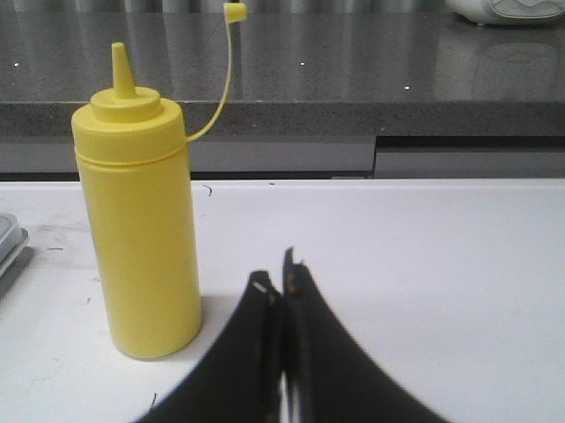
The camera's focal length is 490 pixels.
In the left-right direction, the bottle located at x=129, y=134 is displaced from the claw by 3.1 inches to the left.
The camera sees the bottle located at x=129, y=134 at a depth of 10.3 inches.
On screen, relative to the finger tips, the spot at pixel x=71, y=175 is higher.
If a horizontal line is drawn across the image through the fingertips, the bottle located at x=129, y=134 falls above it.
